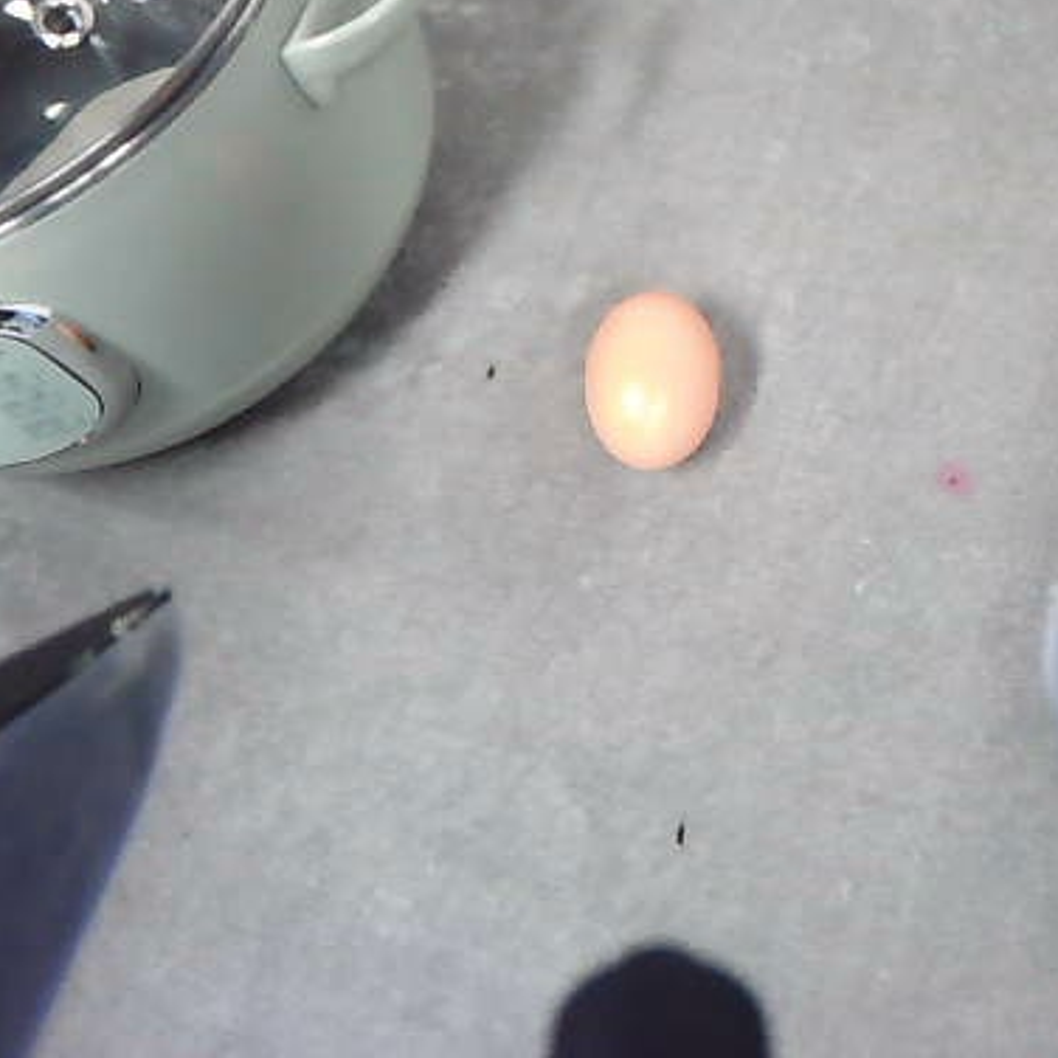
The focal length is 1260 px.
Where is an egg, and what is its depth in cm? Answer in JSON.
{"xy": [657, 355], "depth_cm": 38.5}
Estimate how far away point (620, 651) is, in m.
0.383
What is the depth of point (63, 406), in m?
0.366
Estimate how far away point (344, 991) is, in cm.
35.4
